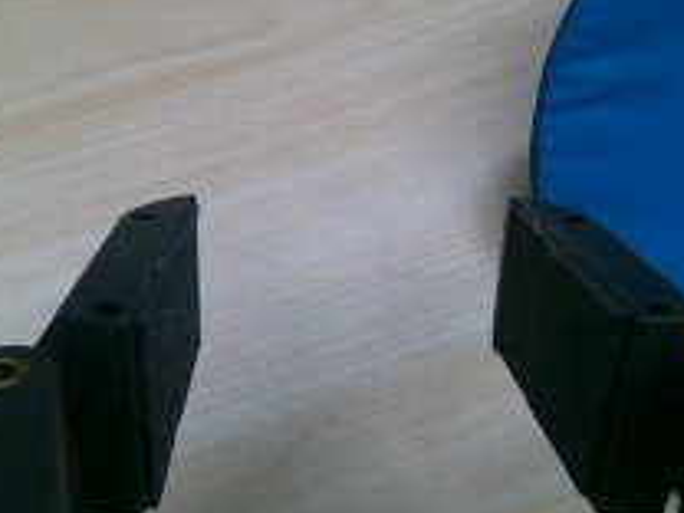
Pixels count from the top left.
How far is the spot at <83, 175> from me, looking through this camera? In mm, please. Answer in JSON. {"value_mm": 156}
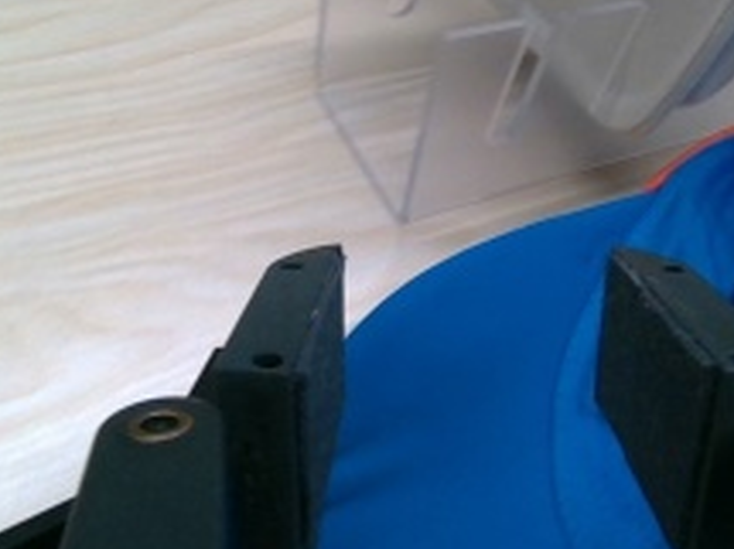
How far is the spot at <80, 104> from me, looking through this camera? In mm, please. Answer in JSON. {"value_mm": 246}
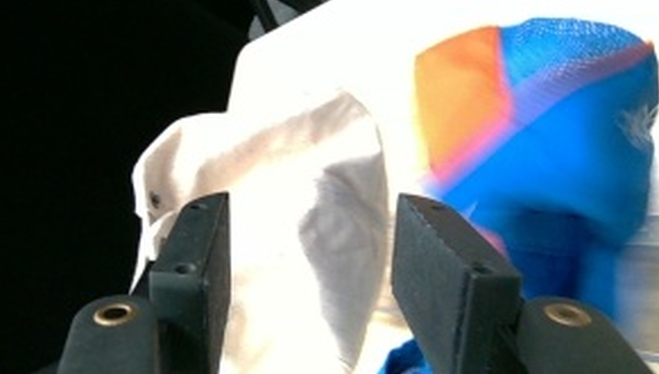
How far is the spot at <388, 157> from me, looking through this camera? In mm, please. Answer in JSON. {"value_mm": 472}
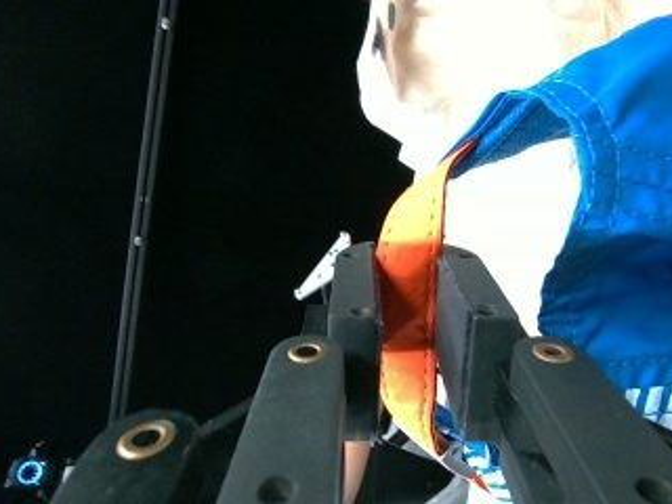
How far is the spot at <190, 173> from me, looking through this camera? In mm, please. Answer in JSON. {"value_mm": 1206}
